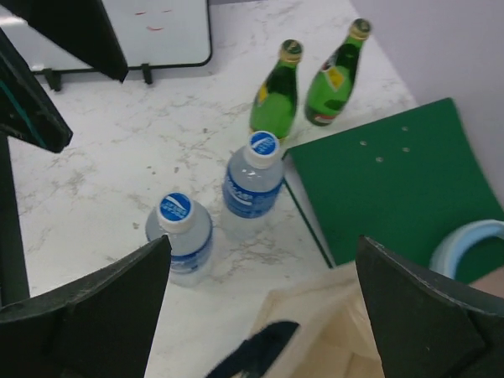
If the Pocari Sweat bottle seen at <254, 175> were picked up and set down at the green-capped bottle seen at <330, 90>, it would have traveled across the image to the right.
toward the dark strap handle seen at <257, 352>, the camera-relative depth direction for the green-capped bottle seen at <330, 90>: closer
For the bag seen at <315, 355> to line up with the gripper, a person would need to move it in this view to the left.
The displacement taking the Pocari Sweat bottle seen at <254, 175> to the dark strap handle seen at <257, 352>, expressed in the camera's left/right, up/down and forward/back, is 0.6 centimetres right, 11.9 centimetres down and 11.6 centimetres back.
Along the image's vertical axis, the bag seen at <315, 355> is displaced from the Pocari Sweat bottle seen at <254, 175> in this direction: down.
